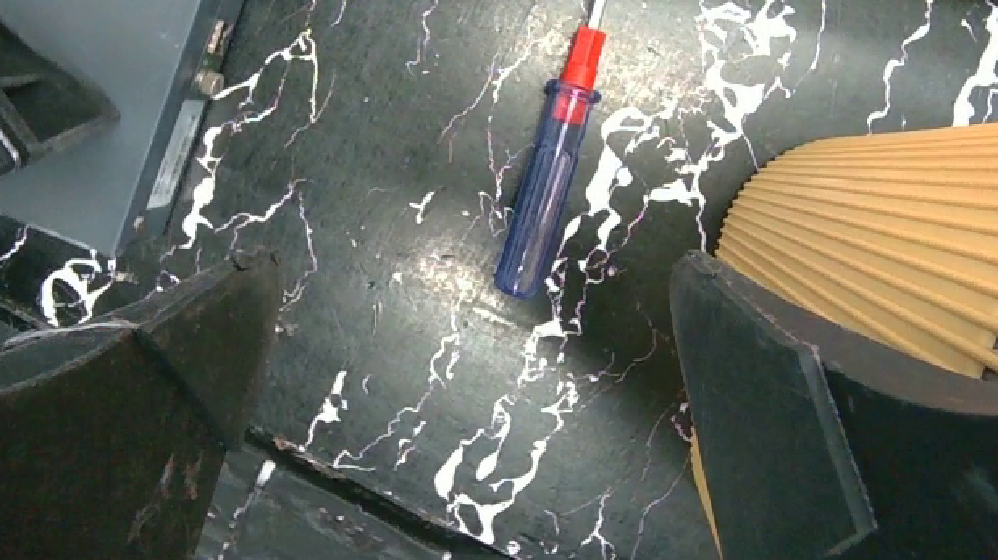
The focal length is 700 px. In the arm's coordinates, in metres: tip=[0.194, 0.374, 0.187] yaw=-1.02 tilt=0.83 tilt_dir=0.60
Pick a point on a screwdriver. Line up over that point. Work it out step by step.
Screwdriver: at (546, 176)
Spot straight below the gripper: (507, 203)
Offset right in the image ≈ 0.017 m
Offset up in the image ≈ 0.013 m
Image right, in the arm's axes = (cos(yaw), sin(yaw)) = (cos(-1.02), sin(-1.02)) = (0.523, -0.852)
Image up, in the arm's axes = (-sin(yaw), cos(yaw)) = (0.852, 0.523)
Move = offset right × image right + offset up × image up = 0.017 × (0.523, -0.852) + 0.013 × (0.852, 0.523) = (0.020, -0.008) m
Goal = tip + move = (0.194, 0.374) + (0.020, -0.008) = (0.214, 0.366) m
Distance to move = √(0.020² + (-0.008)²) = 0.022 m
Lined up before the move (within 0.02 m)? 0.022 ≥ 0.02, so no
